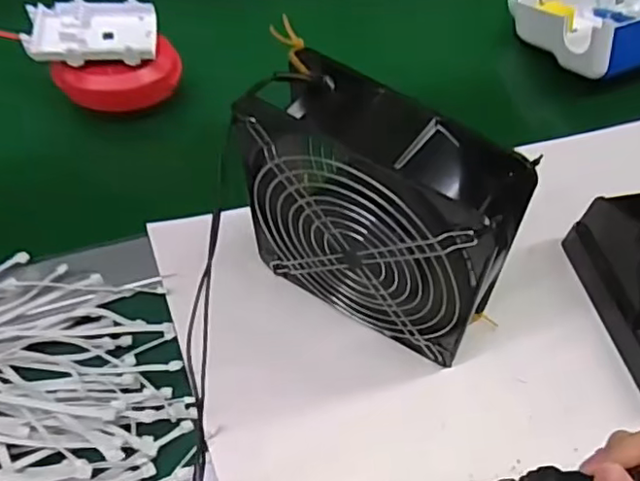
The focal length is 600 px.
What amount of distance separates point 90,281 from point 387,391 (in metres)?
0.203

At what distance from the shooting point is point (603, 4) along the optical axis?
631mm

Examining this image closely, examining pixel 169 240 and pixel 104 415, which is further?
pixel 169 240

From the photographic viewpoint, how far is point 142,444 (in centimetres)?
34.6

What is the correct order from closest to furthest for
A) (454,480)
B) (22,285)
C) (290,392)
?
1. (454,480)
2. (290,392)
3. (22,285)

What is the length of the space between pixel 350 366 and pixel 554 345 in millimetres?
144

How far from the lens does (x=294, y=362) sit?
40.1cm

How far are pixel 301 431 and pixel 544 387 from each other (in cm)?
16.1

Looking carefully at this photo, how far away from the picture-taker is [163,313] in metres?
0.412

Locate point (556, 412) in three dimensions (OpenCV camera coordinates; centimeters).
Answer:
(15.4, 11.3, 36.2)

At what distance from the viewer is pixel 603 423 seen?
0.351 m

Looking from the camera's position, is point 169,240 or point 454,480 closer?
point 454,480

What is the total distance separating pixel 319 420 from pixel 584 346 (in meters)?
0.190

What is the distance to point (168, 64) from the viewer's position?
0.524 m

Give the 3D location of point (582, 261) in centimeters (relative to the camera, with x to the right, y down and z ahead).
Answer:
(19.7, 1.7, 42.6)

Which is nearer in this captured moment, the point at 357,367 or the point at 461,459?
the point at 461,459

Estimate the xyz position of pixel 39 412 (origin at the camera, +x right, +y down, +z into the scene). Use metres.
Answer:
(-0.143, 0.094, 0.343)

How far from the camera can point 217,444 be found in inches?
13.85

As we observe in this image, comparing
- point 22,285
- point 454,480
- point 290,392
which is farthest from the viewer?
point 22,285

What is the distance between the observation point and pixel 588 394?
0.368 m

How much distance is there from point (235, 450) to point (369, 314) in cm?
11.3

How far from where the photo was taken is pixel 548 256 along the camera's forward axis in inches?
17.27

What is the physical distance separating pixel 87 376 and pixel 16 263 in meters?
0.102
